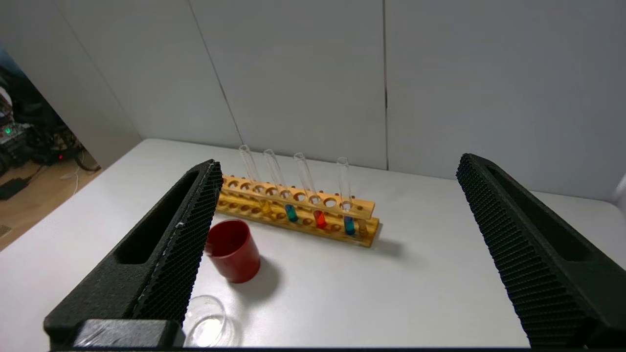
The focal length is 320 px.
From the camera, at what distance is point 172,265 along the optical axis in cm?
8.3

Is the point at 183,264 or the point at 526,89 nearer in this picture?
the point at 183,264

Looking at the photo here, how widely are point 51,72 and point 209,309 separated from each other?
952 millimetres

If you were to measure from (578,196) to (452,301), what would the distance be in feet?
1.100

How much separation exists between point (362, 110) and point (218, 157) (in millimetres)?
433

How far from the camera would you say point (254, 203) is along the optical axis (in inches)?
27.00

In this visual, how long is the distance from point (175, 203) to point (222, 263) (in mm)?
442

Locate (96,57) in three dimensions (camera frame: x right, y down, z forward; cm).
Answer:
(-58.8, -32.7, 84.6)

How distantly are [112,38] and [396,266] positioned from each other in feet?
2.740

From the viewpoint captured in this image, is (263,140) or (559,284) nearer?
(559,284)

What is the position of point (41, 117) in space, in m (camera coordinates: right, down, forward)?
(-1.927, -0.443, 2.221)

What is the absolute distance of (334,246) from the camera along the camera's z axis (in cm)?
58.9

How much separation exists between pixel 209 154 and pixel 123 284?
86.0 centimetres

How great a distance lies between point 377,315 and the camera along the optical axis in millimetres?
482

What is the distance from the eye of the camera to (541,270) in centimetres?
7.9

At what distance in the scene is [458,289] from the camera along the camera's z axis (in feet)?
1.613

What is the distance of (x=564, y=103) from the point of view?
19.18 inches

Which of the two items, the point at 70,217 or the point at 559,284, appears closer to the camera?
the point at 559,284

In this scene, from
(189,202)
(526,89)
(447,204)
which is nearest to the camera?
(189,202)

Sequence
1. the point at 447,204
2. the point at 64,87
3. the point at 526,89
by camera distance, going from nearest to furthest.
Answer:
the point at 526,89, the point at 447,204, the point at 64,87

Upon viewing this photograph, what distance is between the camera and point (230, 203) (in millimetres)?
699

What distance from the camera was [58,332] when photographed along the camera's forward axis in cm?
6.4

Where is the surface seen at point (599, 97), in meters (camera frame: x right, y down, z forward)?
(0.417, -0.122, 0.464)
